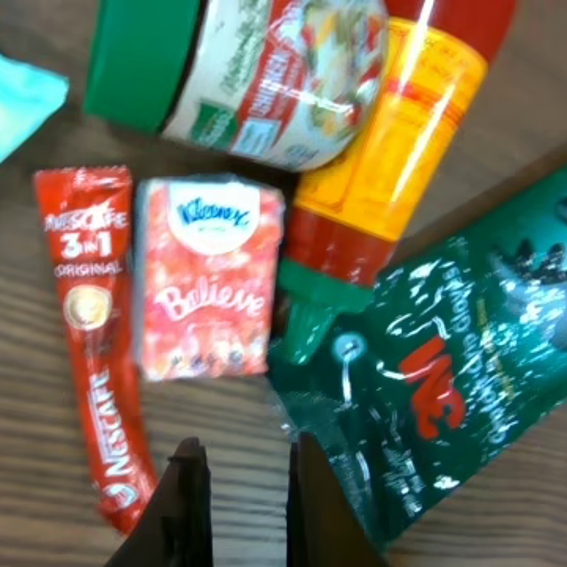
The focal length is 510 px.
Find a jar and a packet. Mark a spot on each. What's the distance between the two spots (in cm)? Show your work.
Jar: at (243, 77), depth ≈ 14.5 cm
Packet: at (503, 317), depth ≈ 27.0 cm
Difference across the image ≈ 15.3 cm
Depth difference = 27.0 - 14.5 = 12.5 cm
Straight-line distance = √(difference across the image² + depth difference²) = √(15.3² + 12.5²) = 19.8 cm
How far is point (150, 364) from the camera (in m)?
0.188
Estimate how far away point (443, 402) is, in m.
0.269
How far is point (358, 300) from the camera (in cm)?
20.8
